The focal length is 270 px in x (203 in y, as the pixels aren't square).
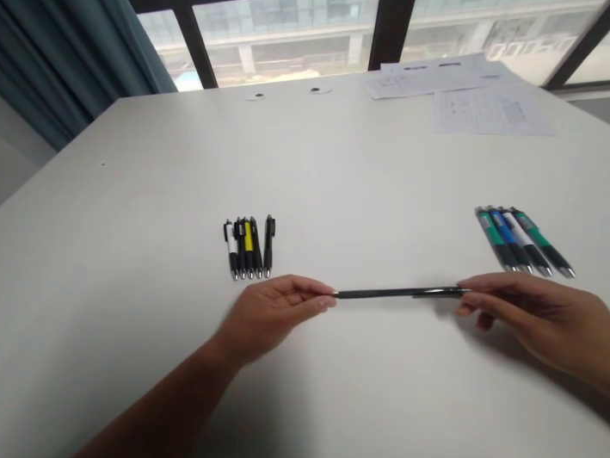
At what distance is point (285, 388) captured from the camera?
271 millimetres

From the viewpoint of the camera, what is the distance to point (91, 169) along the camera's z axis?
0.57 m

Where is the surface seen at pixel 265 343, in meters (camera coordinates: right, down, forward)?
(-0.038, 0.145, 0.251)

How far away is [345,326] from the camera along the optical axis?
313mm

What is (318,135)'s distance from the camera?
0.62 m

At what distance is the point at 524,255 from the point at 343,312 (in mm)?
249

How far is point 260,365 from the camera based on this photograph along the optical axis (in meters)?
0.29

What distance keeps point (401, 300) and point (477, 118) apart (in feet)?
1.96

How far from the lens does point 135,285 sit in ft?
1.19

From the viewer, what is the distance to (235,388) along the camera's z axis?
0.28m

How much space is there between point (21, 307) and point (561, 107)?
112.1 cm

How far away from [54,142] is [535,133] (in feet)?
5.63

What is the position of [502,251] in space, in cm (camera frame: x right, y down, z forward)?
(25.2, 3.9, 38.0)

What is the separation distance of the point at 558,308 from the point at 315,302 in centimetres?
20.2

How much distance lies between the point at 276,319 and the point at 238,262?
14.3 centimetres

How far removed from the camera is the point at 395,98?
2.415 ft

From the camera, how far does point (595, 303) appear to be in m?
0.24

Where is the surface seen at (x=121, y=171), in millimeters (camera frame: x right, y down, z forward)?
(-424, -176, 579)
